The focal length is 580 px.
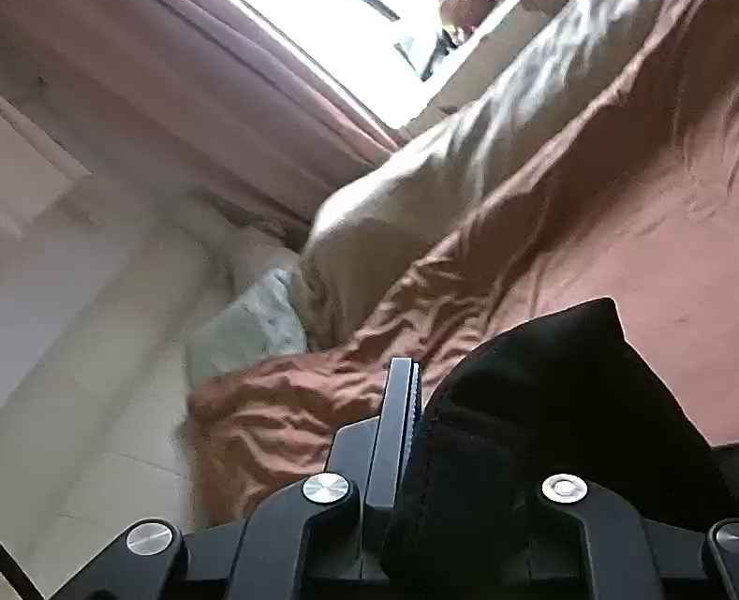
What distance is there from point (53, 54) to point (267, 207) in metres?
1.005

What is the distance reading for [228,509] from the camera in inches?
46.61

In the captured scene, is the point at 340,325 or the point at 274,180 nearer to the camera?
the point at 340,325

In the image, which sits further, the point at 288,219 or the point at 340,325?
the point at 288,219

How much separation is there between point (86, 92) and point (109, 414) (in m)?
1.168

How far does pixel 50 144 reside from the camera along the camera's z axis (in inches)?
66.45

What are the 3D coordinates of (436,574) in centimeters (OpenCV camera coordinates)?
(0.8, 3.8, 7.4)

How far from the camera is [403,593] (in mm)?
74

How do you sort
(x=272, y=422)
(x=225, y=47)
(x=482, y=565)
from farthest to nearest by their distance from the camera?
(x=225, y=47), (x=272, y=422), (x=482, y=565)

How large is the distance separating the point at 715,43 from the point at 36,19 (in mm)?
2114

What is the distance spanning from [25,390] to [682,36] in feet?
5.198

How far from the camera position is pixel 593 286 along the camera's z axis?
66.7cm

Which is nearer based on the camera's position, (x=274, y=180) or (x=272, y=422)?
(x=272, y=422)

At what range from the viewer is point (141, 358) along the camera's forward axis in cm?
159.1

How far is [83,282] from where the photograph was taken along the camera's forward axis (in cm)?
172.2

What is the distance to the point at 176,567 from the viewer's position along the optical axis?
0.070 meters

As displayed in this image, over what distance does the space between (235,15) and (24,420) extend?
4.261 feet

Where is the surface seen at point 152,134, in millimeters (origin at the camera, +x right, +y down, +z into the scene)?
(-773, -556, 1913)

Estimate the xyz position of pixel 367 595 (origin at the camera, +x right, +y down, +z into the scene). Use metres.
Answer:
(-0.001, 0.041, 0.074)

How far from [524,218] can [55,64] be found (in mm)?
1822

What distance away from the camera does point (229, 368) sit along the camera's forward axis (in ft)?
4.876

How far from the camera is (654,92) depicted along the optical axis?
0.736m

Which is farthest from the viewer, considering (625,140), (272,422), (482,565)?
(272,422)
